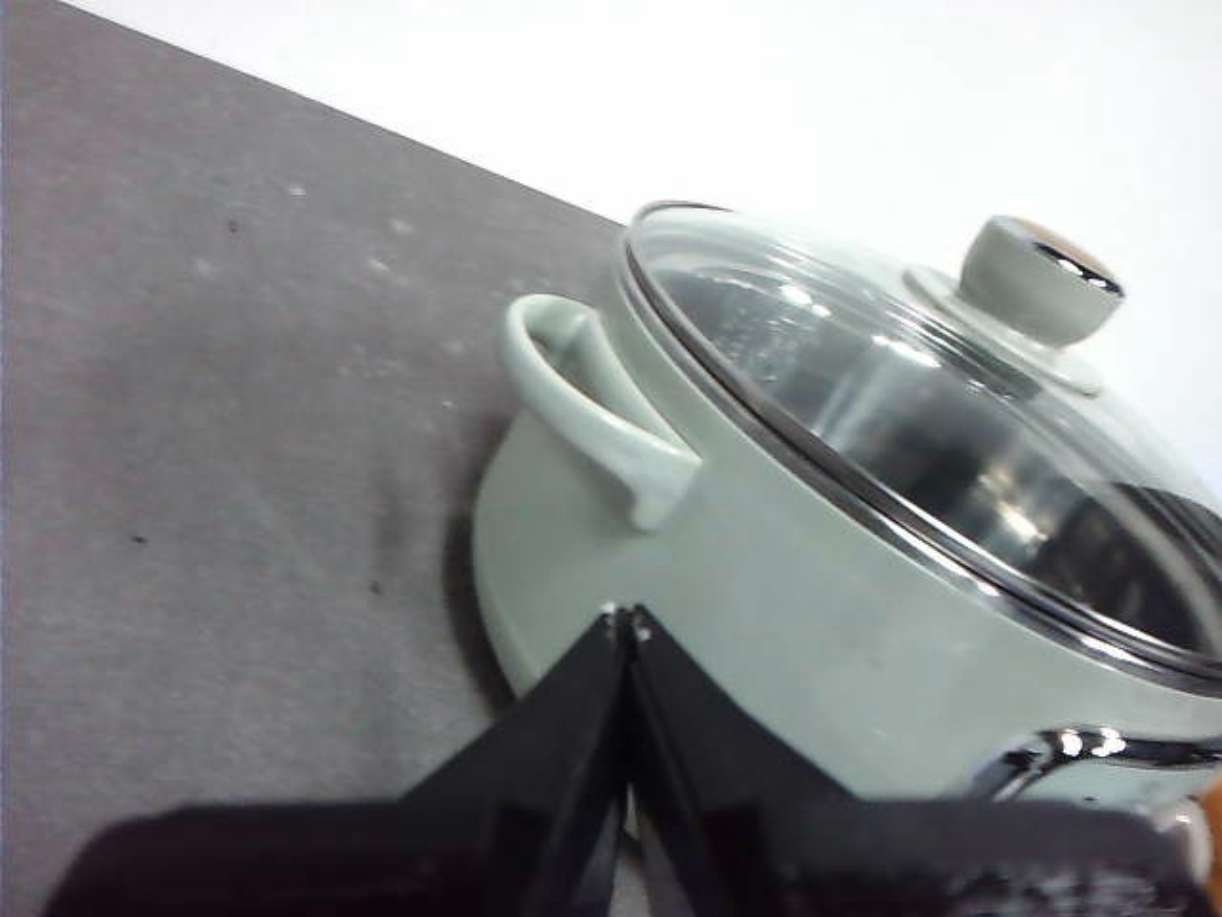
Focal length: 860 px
Which one is more in the foreground, the pot or the knob at (1024, 276)?
(A) the knob
(B) the pot
B
Please work out how wide the knob at (1024, 276) is.
(A) 43 mm
(B) 92 mm
A
